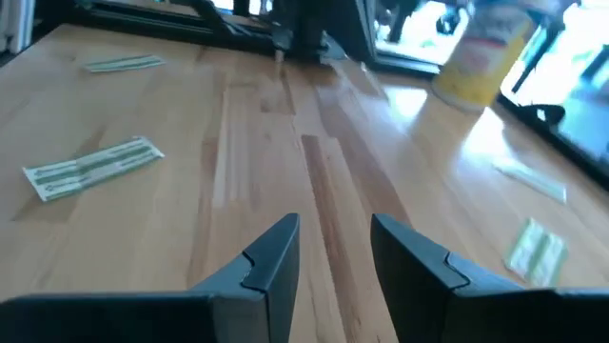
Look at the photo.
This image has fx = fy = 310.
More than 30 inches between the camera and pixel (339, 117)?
No.

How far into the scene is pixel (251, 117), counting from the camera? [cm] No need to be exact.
~35 centimeters.

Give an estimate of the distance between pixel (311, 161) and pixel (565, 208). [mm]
~302 millimeters.

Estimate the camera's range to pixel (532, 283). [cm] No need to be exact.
~26 centimeters.

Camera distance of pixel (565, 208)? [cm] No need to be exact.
~35 centimeters.

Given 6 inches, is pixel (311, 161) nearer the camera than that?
No.

